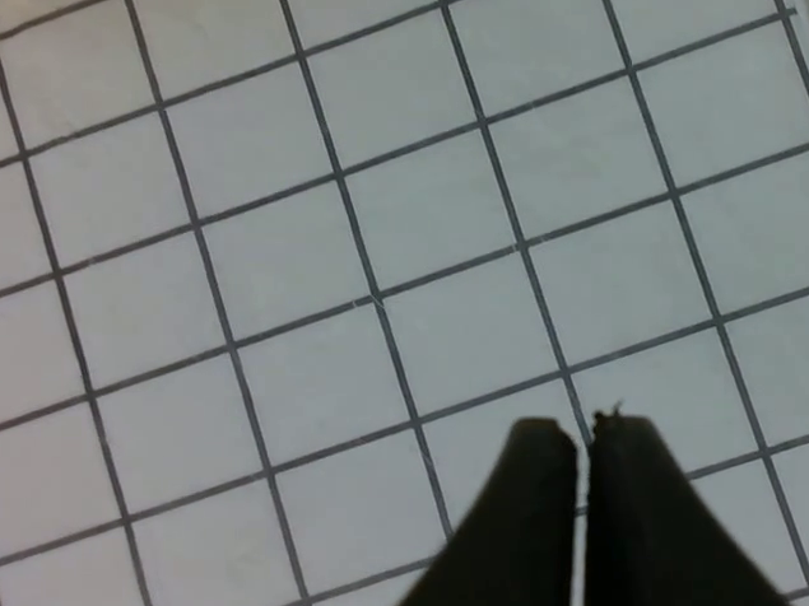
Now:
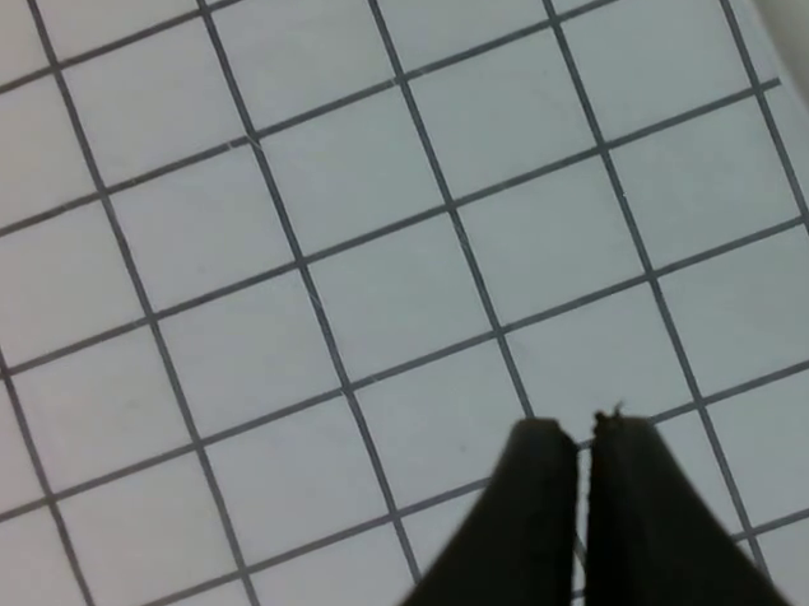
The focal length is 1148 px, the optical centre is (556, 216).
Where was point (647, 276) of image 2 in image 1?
[761, 453]
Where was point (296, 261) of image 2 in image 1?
[411, 420]
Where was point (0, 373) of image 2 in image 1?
[121, 519]
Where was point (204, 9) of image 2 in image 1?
[338, 173]
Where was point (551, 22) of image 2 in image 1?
[670, 194]
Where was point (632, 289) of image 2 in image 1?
[745, 465]
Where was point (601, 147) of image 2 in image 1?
[717, 319]
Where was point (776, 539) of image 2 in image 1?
out of view
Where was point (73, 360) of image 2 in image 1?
[192, 510]
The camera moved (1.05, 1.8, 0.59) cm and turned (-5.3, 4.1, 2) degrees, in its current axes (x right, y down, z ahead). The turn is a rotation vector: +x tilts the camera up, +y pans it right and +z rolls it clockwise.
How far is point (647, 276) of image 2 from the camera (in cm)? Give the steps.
Same point in image 1: (761, 453)
Lens distortion: small
With the camera's turn undone = (761, 453) rotated by (5.3, -4.1, -2) degrees = (681, 337)
Disparity in y = 337 - 276 = 61 px
Pixels from centre = 337 - 216 = 121 px
Depth = (focal length * move down - pixels from centre * move ahead) / disparity = (1148 * 1.8 - 121 * 0.59) / 61 = (2066.4 - 71.39) / 61 = 1995.01 / 61 = 32.7 cm
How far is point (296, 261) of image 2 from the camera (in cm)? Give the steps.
Same point in image 1: (411, 420)
Lens distortion: small
With the camera's turn undone = (411, 420) rotated by (5.3, -4.1, -2) degrees = (334, 320)
Disparity in y = 320 - 261 = 59 px
Pixels from centre = 320 - 216 = 104 px
Depth = (focal length * move down - pixels from centre * move ahead) / disparity = (1148 * 1.8 - 104 * 0.59) / 59 = (2066.4 - 61.36) / 59 = 2005.04 / 59 = 34.0 cm
